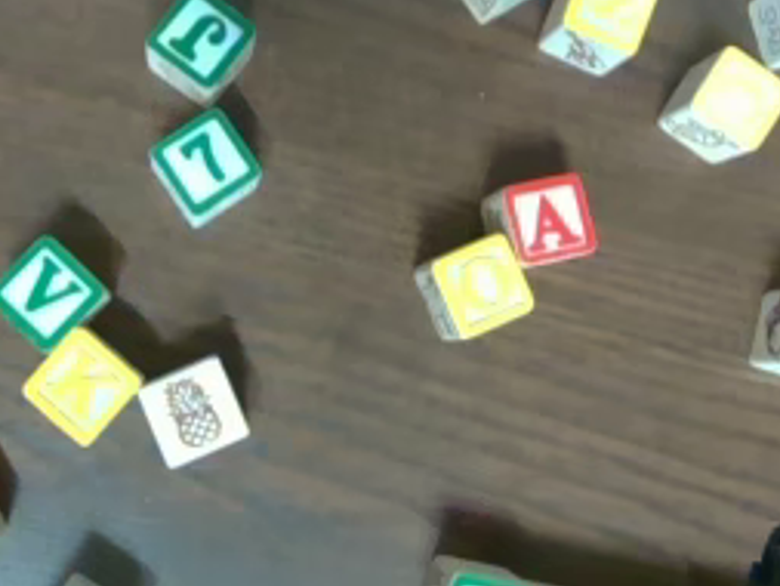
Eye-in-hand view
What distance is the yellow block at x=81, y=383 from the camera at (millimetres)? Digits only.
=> 343
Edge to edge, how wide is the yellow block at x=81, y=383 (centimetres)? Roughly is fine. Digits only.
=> 3
